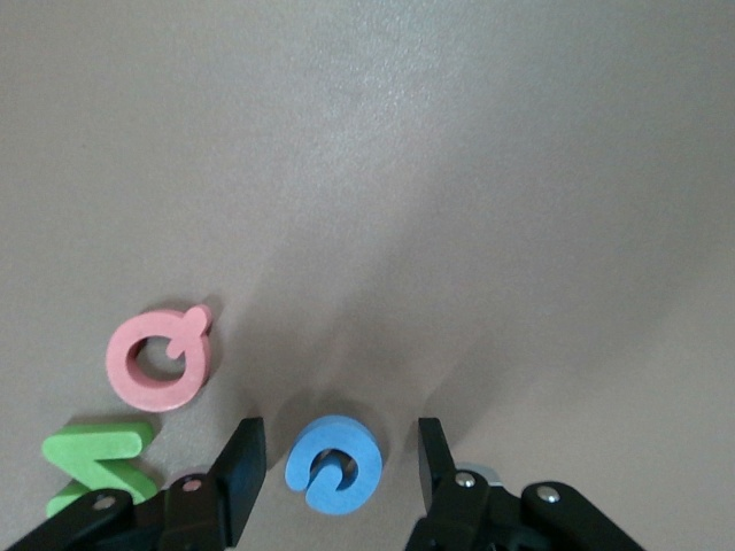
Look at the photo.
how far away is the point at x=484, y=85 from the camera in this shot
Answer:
15.2 centimeters
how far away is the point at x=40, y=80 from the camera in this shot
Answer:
14.2 centimeters
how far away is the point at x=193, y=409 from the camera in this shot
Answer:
15.2 centimeters
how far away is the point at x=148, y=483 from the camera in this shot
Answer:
14.9 centimeters
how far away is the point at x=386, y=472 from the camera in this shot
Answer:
15.8 centimeters
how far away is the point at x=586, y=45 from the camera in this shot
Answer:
15.4 centimeters
